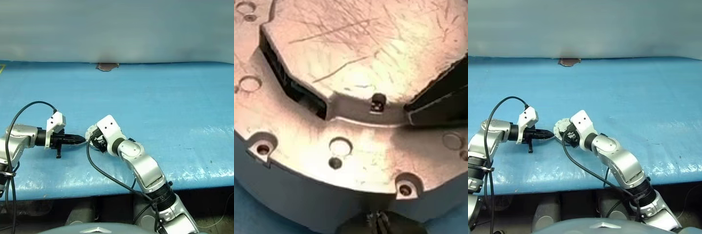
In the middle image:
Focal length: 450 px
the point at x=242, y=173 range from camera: 0.103 m
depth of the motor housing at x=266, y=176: 0.097 m
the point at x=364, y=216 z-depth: 0.092 m
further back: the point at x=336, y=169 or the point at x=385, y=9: The point at x=385, y=9
